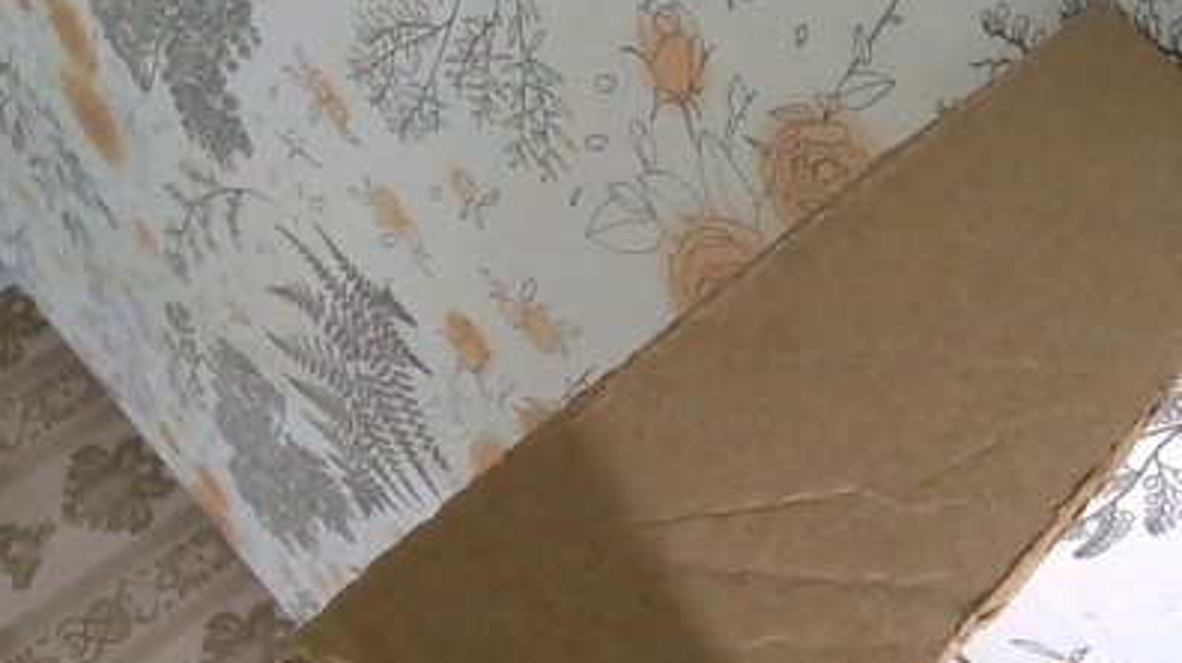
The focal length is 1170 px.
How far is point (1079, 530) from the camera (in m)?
0.218
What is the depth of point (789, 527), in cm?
10.7
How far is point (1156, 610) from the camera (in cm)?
21.5
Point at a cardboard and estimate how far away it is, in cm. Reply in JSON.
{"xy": [640, 646], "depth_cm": 9.9}
